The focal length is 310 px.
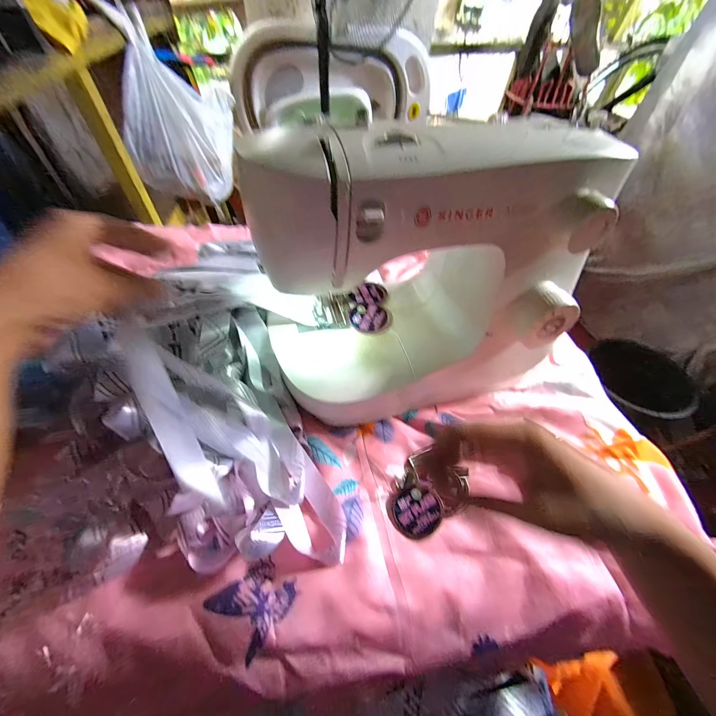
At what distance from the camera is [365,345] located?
0.356 m

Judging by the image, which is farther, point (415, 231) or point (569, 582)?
point (569, 582)

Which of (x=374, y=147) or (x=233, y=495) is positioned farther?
(x=233, y=495)

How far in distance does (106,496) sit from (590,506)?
0.378 meters

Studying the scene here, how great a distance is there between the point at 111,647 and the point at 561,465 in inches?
14.08

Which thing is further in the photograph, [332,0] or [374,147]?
[332,0]

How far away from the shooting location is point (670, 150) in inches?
40.20

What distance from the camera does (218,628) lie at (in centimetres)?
25.8

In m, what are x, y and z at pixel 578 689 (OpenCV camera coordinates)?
(0.439, 0.659, 0.625)

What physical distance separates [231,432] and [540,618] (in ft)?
1.065

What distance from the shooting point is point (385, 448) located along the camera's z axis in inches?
14.40

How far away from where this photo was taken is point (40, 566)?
0.259 meters

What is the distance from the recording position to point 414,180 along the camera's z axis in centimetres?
22.9

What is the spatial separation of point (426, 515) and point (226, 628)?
0.651 feet

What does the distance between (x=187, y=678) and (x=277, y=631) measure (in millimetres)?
115

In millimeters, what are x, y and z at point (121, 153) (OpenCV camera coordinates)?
(-542, -469, 721)

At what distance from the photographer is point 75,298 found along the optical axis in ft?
0.653

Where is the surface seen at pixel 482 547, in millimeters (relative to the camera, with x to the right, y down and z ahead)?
(121, 183, 304)

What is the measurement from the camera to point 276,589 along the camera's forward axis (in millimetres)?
275

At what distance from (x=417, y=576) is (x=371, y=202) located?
321 millimetres

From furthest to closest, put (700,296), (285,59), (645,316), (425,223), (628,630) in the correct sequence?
(285,59)
(645,316)
(700,296)
(628,630)
(425,223)

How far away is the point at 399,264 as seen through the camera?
0.611 metres

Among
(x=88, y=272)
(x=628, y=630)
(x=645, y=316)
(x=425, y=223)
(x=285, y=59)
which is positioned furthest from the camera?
(x=285, y=59)
